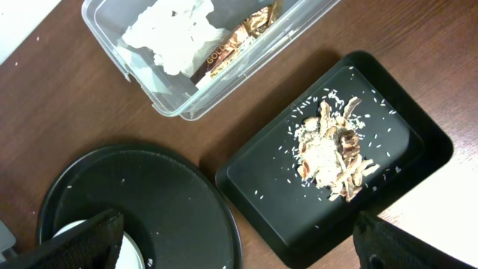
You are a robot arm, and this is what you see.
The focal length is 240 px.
Relative to where the hand is now, is the black rectangular tray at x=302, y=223 left or right? Answer: Right
What is the forward (approach-axis) distance from the jaw tips to the black rectangular tray? Answer: About 8.2 inches
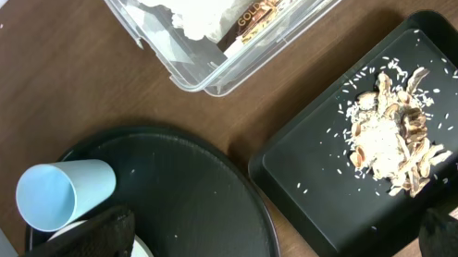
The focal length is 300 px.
Relative to where the hand is now, is the shallow black tray at x=356, y=224 left or right? Answer: Right
What is the forward (approach-axis) distance from the jaw tips to the shallow black tray at x=356, y=224? Answer: About 8.1 inches
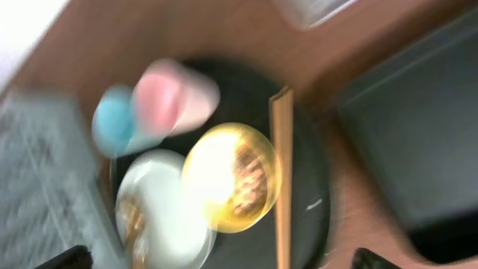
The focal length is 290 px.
Relative to where the hand is now, is the yellow bowl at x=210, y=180 left or right? Answer: Left
What is the forward (approach-axis) distance from the jaw tips to the yellow bowl? Answer: About 10.5 inches
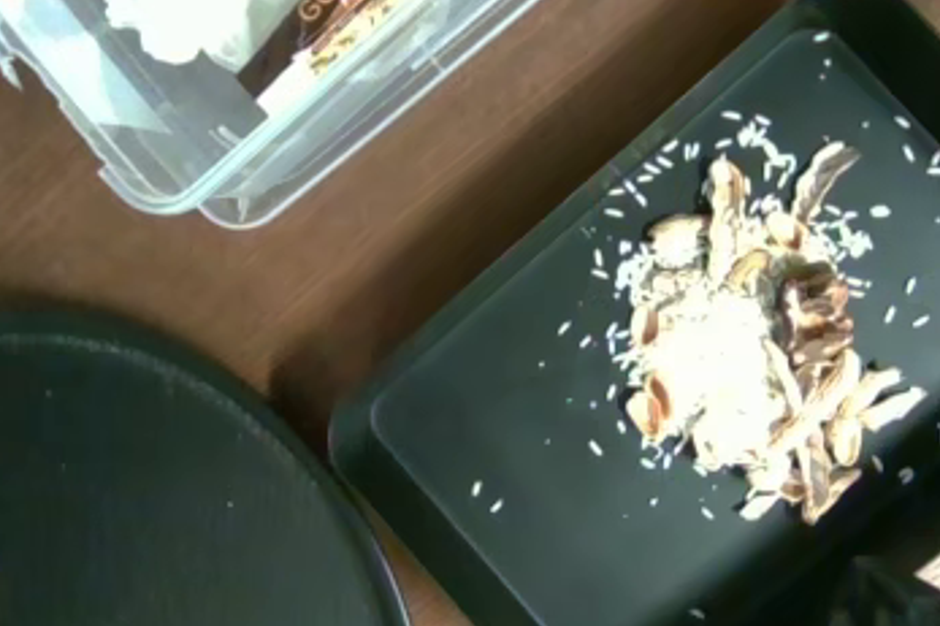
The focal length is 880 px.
Relative to where the hand is now, is the shallow black tray at x=646, y=600 left or right? Answer: Right
What is the forward (approach-axis) distance from the jaw tips to the shallow black tray at x=646, y=600? Answer: About 8.2 inches
